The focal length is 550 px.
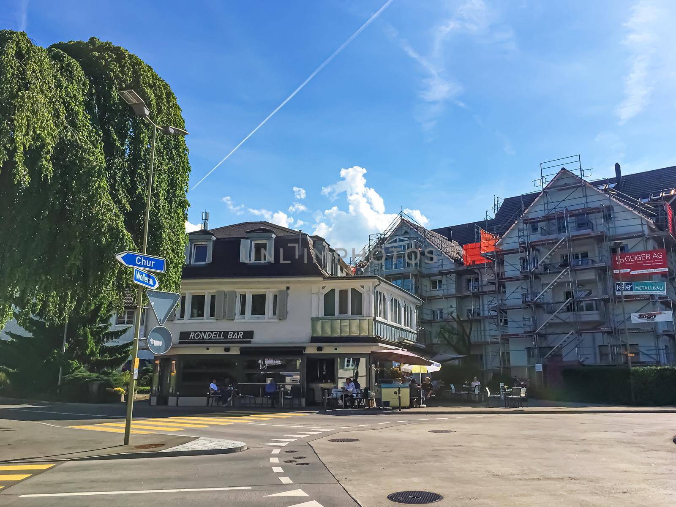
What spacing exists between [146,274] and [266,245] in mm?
18617

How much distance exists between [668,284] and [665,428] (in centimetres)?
2609

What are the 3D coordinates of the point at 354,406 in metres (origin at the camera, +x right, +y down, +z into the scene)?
(0.76, 7.13, 25.72)

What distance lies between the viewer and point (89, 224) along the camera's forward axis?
1404 centimetres

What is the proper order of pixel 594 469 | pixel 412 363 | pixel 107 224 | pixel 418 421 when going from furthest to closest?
pixel 412 363 → pixel 418 421 → pixel 107 224 → pixel 594 469

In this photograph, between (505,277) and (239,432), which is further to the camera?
(505,277)

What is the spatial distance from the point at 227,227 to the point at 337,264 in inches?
302

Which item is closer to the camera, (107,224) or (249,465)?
(249,465)

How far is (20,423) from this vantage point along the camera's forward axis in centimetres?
1788

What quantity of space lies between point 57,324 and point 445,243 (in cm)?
3670

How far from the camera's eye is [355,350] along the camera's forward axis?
1110 inches

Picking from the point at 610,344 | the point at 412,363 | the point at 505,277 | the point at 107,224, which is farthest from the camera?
the point at 505,277

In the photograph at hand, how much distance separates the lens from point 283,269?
1167 inches

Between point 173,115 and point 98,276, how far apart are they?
6779 millimetres

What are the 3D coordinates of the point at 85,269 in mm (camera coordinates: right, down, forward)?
(-6900, 445, 15055)

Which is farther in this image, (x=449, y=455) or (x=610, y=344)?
(x=610, y=344)

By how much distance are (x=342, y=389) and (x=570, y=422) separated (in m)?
10.5

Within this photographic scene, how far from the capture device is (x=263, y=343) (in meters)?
28.9

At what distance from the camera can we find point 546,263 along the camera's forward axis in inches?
1695

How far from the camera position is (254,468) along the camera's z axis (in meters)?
9.67

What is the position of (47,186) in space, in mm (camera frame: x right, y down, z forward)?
(-6928, -1605, 13117)

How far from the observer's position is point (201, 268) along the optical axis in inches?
1207

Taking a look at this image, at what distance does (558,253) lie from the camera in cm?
4297
